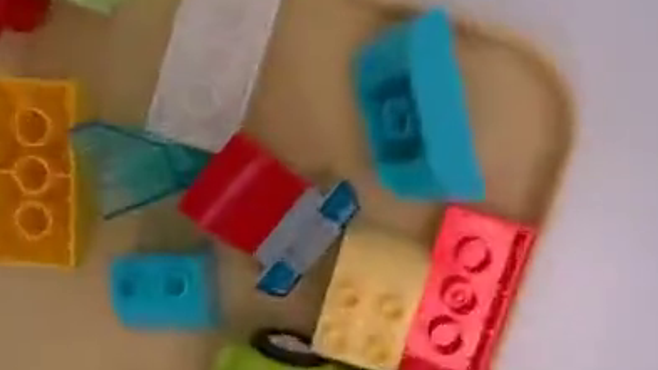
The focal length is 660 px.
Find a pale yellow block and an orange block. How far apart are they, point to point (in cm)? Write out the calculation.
Pale yellow block: pixel (372, 302), depth ≈ 23.7 cm
Orange block: pixel (30, 174), depth ≈ 23.1 cm
Difference in the image plane ≈ 13.0 cm
Depth difference = 23.7 − 23.1 = 0.6 cm
Total distance = √(difference in the image plane² + depth difference²) = √(13.0² + 0.6²) = 13.0 cm
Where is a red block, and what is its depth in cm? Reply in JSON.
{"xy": [467, 298], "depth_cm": 24.3}
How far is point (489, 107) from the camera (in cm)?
24.0
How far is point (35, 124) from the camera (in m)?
0.229
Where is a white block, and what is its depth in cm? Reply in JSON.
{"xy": [215, 51], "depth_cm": 22.9}
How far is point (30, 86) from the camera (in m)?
0.225
